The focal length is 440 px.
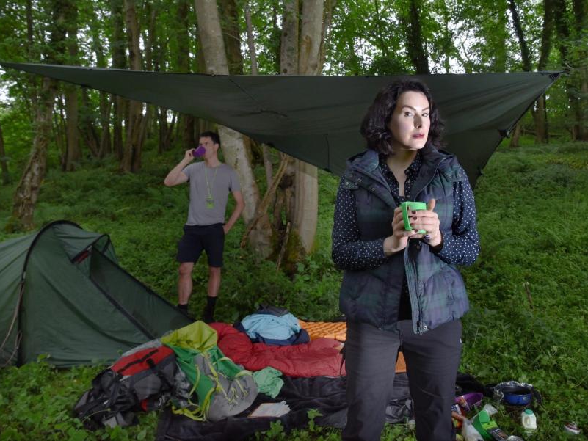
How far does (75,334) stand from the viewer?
134 inches

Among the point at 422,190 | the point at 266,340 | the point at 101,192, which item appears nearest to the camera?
the point at 422,190

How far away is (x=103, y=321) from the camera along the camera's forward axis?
11.4 ft

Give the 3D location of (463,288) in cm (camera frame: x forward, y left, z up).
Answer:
(150, -59, -23)

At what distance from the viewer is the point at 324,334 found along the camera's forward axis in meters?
3.65

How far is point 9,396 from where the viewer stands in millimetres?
2919

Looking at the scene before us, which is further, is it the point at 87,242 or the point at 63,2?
the point at 63,2

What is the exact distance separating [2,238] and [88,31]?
4.68 metres

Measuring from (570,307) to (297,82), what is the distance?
3.21 m

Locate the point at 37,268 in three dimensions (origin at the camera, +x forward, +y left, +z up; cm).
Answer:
(341, 195, -37)

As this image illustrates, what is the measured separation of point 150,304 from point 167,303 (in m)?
0.16

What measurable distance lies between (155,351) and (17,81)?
6647mm

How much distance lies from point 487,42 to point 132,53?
11.3 meters

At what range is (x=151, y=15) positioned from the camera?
1194 cm

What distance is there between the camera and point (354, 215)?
4.97 ft

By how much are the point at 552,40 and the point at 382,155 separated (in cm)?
1253

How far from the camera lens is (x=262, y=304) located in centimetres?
410

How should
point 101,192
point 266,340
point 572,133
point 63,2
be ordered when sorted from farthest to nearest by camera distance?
point 572,133, point 101,192, point 63,2, point 266,340

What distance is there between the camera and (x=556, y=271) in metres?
4.52

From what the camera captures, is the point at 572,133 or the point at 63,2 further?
the point at 572,133

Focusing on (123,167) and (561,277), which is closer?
(561,277)

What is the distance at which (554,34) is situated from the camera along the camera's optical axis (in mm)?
11895

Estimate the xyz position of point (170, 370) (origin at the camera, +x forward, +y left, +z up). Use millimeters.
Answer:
(2786, 775, -944)
